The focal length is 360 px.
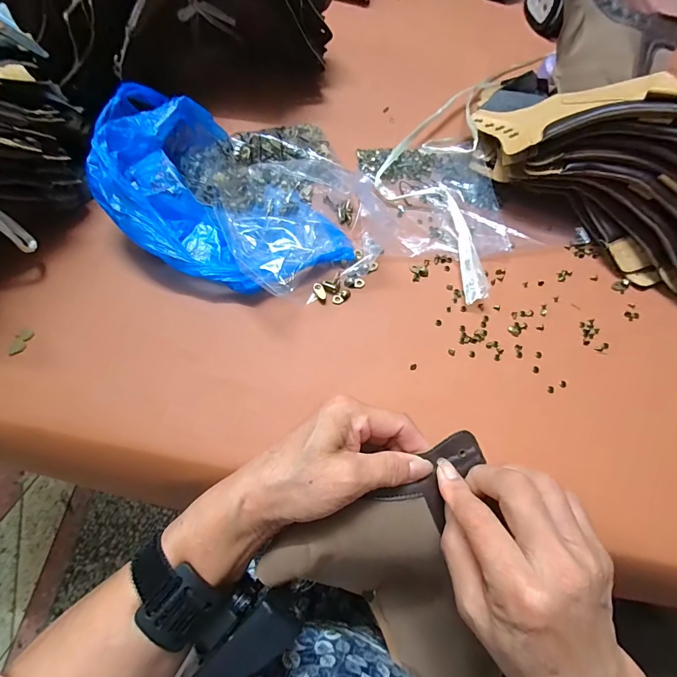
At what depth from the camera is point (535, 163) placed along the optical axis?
343 mm

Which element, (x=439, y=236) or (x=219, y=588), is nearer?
(x=219, y=588)

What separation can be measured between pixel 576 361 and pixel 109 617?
1.226 feet

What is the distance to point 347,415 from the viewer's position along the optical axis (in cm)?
21.3

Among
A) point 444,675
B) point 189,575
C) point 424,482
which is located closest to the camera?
point 189,575

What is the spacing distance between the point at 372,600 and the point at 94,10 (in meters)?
0.551

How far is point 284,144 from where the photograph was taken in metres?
0.373

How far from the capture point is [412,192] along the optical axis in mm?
386

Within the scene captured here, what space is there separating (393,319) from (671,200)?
0.260 meters

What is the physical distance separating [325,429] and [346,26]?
1.997 feet

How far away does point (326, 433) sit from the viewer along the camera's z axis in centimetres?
20.6

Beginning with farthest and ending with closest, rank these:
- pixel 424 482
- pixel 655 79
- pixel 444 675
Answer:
pixel 655 79 > pixel 444 675 > pixel 424 482

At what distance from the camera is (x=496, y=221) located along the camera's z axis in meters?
0.369

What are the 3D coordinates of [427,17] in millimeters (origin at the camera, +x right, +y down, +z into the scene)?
(138, -500, 561)

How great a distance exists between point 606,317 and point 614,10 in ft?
1.298

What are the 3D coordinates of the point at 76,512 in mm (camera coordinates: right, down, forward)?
(-702, 467, 965)

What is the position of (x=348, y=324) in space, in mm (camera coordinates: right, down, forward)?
(9, -13, 319)

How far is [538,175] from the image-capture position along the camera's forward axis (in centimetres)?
34.6

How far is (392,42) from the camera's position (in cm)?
53.1

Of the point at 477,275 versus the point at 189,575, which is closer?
the point at 189,575

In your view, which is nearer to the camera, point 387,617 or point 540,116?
point 387,617

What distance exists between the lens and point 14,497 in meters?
0.994

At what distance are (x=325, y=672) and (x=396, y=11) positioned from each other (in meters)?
0.807
